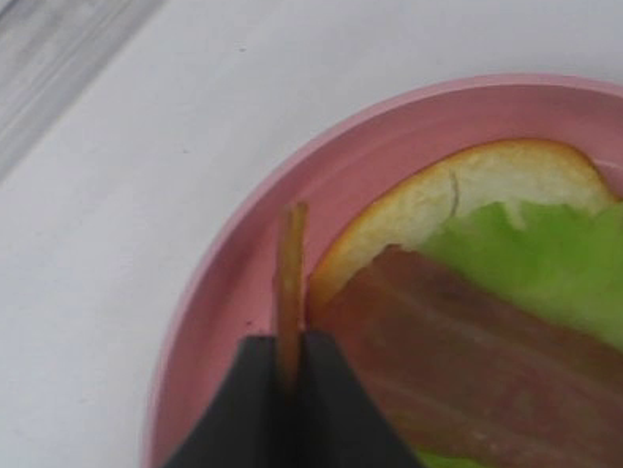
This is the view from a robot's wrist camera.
Q1. I'm trying to tell which is farther from the camera, the spot at column 576, row 177 or the spot at column 302, row 356.
A. the spot at column 302, row 356
B. the spot at column 576, row 177
A1. B

Q2. I'm trying to tell which is farther from the camera, the spot at column 152, row 27 or the spot at column 471, row 223.
A. the spot at column 471, row 223
B. the spot at column 152, row 27
A2. B

Q3. I'm trying to tell which is farther from the camera, the spot at column 294, row 456 or the spot at column 373, row 168.
A. the spot at column 294, row 456
B. the spot at column 373, row 168
A3. B

